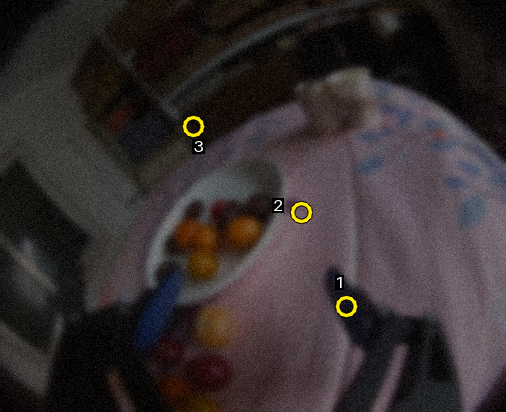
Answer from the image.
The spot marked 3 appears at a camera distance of 44.5 in.
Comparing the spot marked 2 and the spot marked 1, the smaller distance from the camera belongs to the spot marked 1.
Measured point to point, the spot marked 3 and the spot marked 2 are 46.0 in apart.
